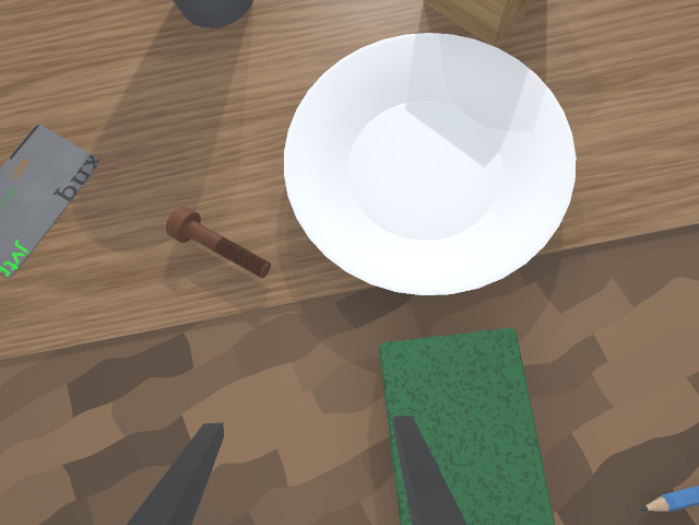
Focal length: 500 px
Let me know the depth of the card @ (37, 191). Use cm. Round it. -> 30 cm
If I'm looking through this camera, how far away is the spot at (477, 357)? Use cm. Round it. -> 23 cm
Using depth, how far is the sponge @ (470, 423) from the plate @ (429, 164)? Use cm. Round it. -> 14 cm
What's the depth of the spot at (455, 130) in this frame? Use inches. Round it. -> 11 in
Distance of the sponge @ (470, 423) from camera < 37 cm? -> yes
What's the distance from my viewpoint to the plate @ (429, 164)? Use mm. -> 282 mm
